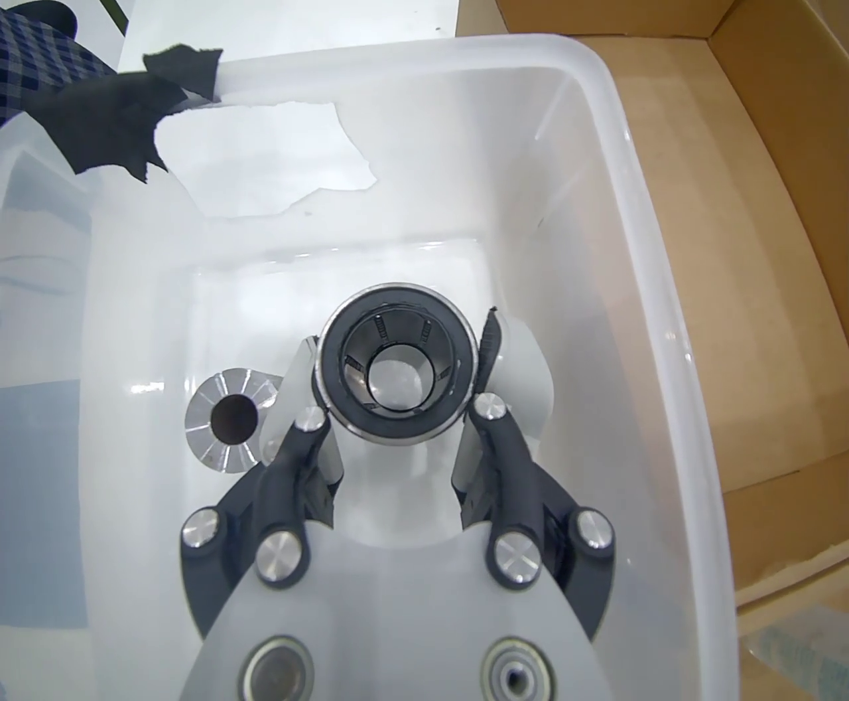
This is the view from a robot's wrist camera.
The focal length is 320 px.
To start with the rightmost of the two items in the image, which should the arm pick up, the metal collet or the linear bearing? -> the linear bearing
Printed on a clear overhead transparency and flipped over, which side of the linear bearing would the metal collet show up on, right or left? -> right
